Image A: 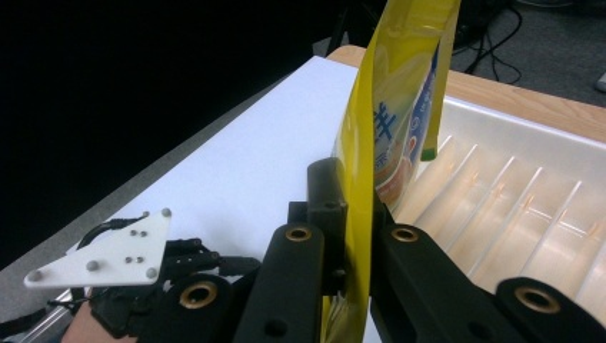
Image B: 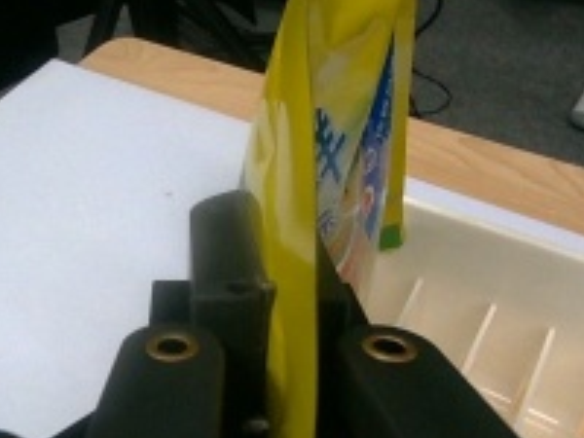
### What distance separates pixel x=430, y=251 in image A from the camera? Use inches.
2.6 inches

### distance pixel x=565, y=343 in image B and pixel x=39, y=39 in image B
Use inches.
50.8 inches

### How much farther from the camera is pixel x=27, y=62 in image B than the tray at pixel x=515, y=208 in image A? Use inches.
41.3 inches

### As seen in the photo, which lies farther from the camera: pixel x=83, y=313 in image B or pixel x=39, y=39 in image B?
pixel x=39, y=39 in image B

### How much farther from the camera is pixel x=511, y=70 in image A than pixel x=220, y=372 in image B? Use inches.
52.3 inches

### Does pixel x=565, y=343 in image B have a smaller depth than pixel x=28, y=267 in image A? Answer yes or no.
yes

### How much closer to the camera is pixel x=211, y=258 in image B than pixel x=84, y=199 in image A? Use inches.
43.8 inches

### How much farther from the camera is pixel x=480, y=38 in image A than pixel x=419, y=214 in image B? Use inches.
51.5 inches

